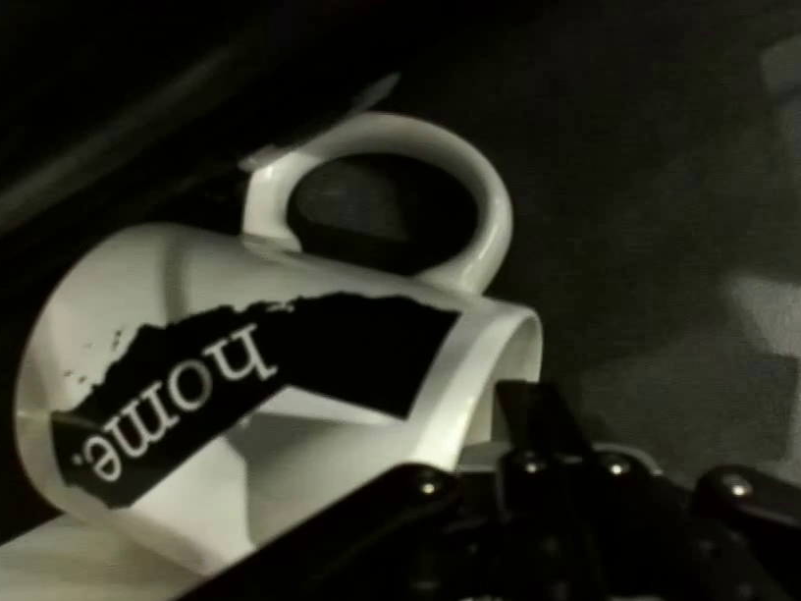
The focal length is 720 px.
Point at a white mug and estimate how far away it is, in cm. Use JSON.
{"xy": [246, 371], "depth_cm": 15.4}
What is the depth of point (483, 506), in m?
0.123
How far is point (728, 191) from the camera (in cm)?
17.9
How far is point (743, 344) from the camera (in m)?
0.185
